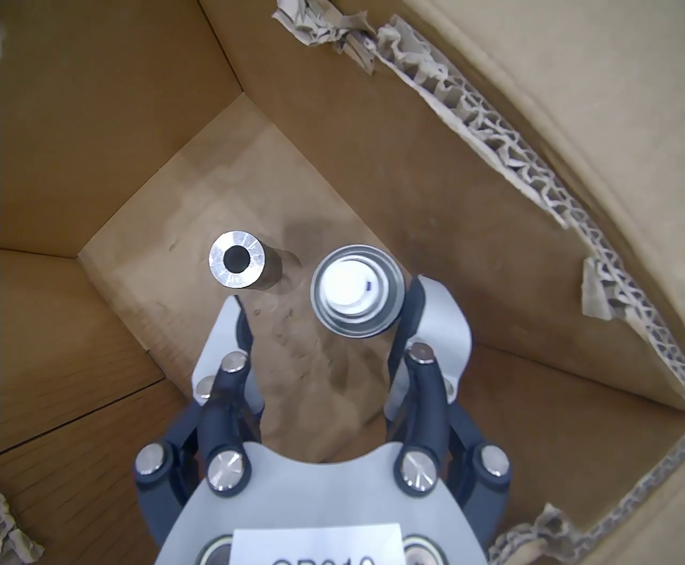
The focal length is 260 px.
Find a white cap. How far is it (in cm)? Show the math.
Location: (350, 287)
Endpoints: (349, 315), (352, 259)
Size in the image = sqrt((352 - 349)^2 + (315 - 259)^2) = 56 px
Real size ≈ 2.4 cm
Distance = focal length * real size / size in the image = 260 * 2.4 / 56 = 11.1 cm
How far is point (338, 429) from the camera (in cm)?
21.4
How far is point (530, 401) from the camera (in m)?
0.12
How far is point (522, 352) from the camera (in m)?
0.14
